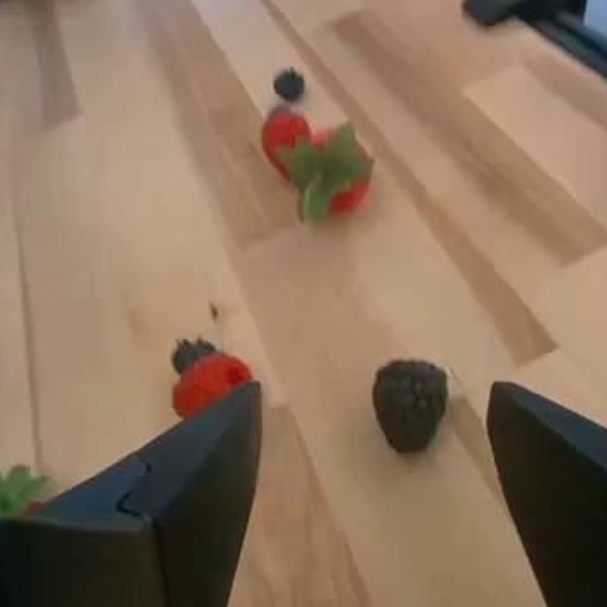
(1) Seen from the camera, does reaching the blackberry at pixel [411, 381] from its left put the hand between the small red strawberry at pixel [287, 120] and the blackberry?
Solution: yes
(2) Suppose someone stood far beyond both objects, looking straight back toward the camera. Which would be farther from them, the small red strawberry at pixel [287, 120] or the blackberry?
Solution: the blackberry
(3) Suppose the blackberry stays put and the small red strawberry at pixel [287, 120] is blown toward it. Would the small red strawberry at pixel [287, 120] drift to the right in the photo?
Solution: yes
(4) Viewing this photo on a small screen that starts at the top and scrolls down, which of the blackberry or the small red strawberry at pixel [287, 120] comes into view first?
Solution: the small red strawberry
(5) If the blackberry and the dark round berry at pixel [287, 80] were slid sideways until both sat on one line of sight from the camera, which would be hidden behind the other, the dark round berry or the blackberry?
Solution: the dark round berry
